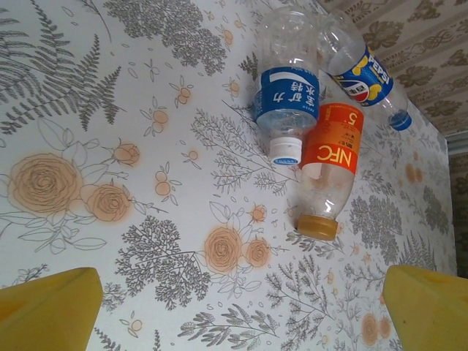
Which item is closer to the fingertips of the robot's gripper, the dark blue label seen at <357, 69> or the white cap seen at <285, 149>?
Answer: white cap
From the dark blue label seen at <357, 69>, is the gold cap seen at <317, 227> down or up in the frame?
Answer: down
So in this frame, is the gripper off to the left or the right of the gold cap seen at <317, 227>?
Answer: left
